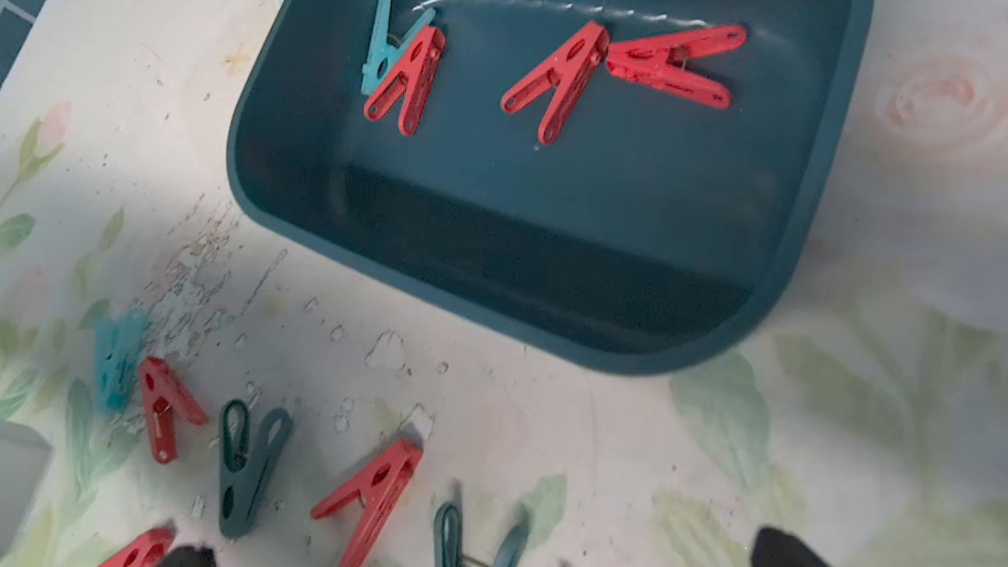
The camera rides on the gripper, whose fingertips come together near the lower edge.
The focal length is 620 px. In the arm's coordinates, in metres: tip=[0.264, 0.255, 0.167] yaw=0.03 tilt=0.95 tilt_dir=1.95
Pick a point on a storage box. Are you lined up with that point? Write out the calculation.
Storage box: at (531, 258)
Spot straight below the gripper: (658, 528)
Gap right in the image ≈ -0.042 m
Gap up in the image ≈ 0.099 m
Image right, in the arm's axes = (cos(yaw), sin(yaw)) = (cos(0.03), sin(0.03)) = (1.000, 0.030)
Image up, in the arm's axes = (-sin(yaw), cos(yaw)) = (-0.030, 1.000)
Move = gap right × image right + gap up × image up = -0.042 × (1.000, 0.030) + 0.099 × (-0.030, 1.000) = (-0.045, 0.098) m
Target = tip + move = (0.264, 0.255) + (-0.045, 0.098) = (0.219, 0.353) m
Distance to move = √((-0.045)² + 0.098²) = 0.108 m
Lined up (within 0.02 m)? 0.108 ≥ 0.02, so no
